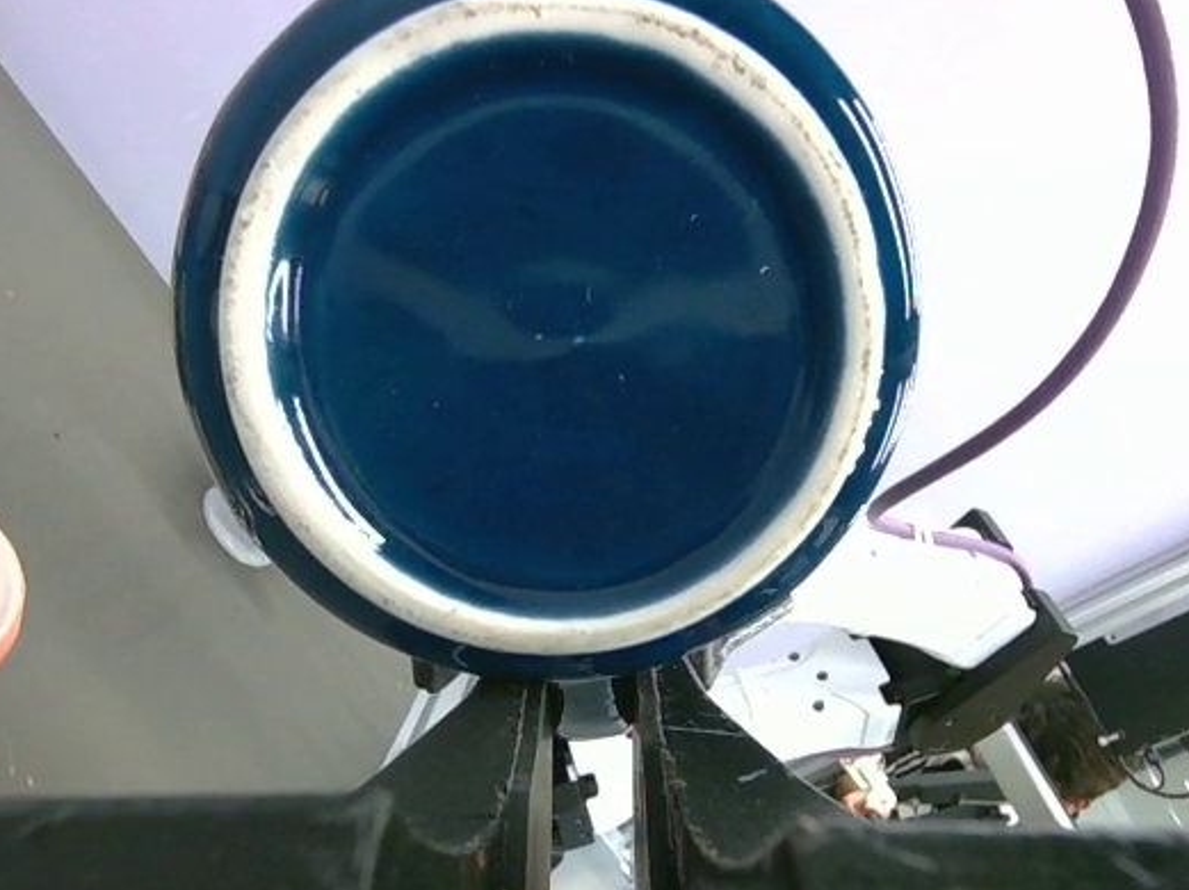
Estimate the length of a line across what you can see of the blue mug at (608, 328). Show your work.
Real size ≈ 7.4 cm
Endpoints: (176, 328), (916, 328)
Size in pixels = 916 - 176 = 740 px
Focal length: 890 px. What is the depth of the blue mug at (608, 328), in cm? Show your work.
Distance = focal length · real size / size in pixels = 890 · 7.4 / 740 = 8.9 cm
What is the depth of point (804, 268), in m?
0.090
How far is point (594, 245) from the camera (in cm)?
8.8
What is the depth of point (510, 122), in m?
0.084
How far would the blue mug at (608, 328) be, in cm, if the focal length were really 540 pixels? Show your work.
Distance = focal length · real size / size in pixels = 540 · 7.4 / 740 = 5.4 cm
